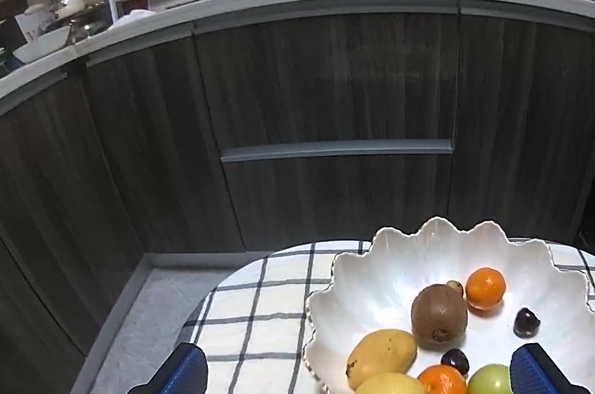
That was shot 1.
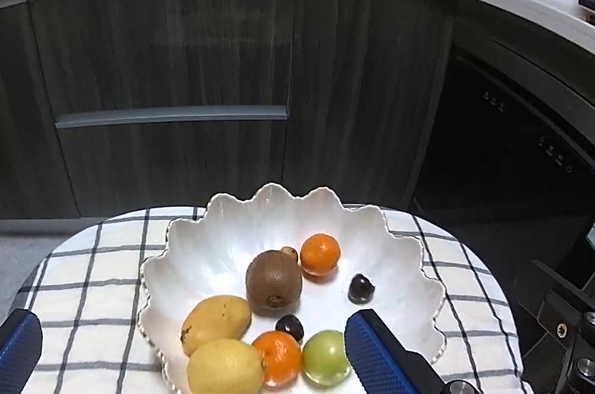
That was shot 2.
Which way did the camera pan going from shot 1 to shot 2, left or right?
right
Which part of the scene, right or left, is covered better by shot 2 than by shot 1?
right
